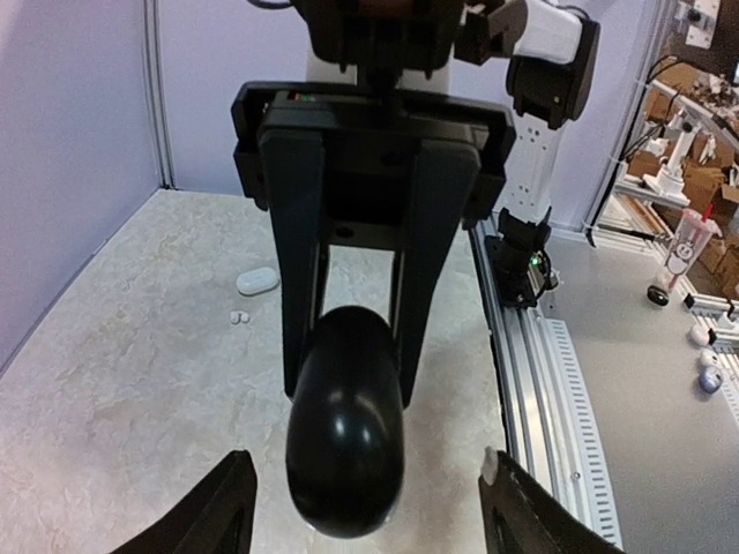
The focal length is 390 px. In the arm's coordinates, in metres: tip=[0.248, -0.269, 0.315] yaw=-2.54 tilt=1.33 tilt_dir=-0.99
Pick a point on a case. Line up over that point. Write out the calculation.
Case: pixel (346, 427)
Going straight down, the gripper lands at: (367, 475)
Error right in the image ≈ -0.007 m
Error up in the image ≈ 0.001 m
Image right, in the arm's axes = (cos(yaw), sin(yaw)) = (cos(-2.54), sin(-2.54)) = (-0.824, -0.566)
Image up, in the arm's axes = (-sin(yaw), cos(yaw)) = (0.566, -0.824)
Move = error right × image right + error up × image up = -0.007 × (-0.824, -0.566) + 0.001 × (0.566, -0.824) = (0.006, 0.003) m
Target = tip + move = (0.248, -0.269) + (0.006, 0.003) = (0.254, -0.266) m
Distance to move = √(0.006² + 0.003²) = 0.007 m
Lined up to begin with (within 0.02 m)? 0.007 < 0.02, so yes
